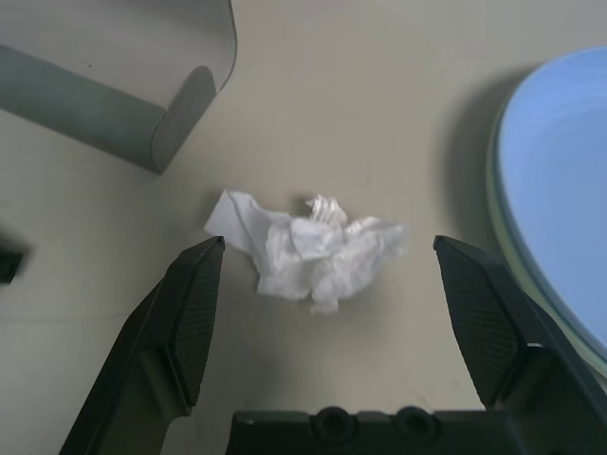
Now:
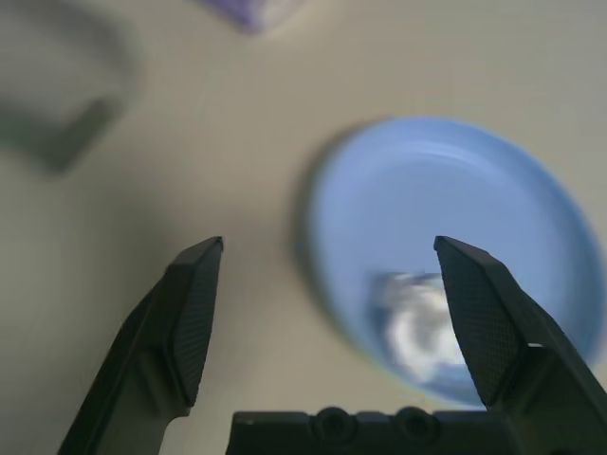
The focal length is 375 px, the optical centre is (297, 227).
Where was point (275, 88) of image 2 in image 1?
[387, 47]
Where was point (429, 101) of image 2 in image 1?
[580, 39]
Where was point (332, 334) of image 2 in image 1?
hidden
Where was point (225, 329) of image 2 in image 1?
[388, 356]
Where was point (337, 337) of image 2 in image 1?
hidden
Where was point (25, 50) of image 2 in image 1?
[97, 41]
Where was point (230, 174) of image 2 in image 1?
[355, 155]
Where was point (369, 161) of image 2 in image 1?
[533, 118]
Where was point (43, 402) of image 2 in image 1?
out of view
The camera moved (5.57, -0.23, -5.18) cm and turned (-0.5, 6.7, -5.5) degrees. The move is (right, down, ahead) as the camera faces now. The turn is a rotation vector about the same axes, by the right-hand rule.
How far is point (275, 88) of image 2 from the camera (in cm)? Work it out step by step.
Same point in image 1: (387, 47)
Lens distortion: small
With the camera's turn undone = (387, 47) rotated by (0.5, -6.7, 5.5) degrees = (359, 54)
Shift in x = 359 − 275 = 84 px
Pixels from centre = 359 − 297 = 62 px
Depth = (focal length × move right − pixels from centre × move ahead) / shift = (375 × 5.57 − 62 × (-5.18)) / 84 = (2088.75 − (-321.16)) / 84 = 2409.91 / 84 = 28.7 cm
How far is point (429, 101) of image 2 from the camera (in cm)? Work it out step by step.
Same point in image 1: (580, 39)
Lens distortion: small
With the camera's turn undone = (580, 39) rotated by (0.5, -6.7, 5.5) degrees = (533, 74)
Shift in x = 533 − 429 = 104 px
Pixels from centre = 533 − 297 = 236 px
Depth = (focal length × move right − pixels from centre × move ahead) / shift = (375 × 5.57 − 236 × (-5.18)) / 104 = (2088.75 − (-1222.48)) / 104 = 3311.23 / 104 = 31.8 cm
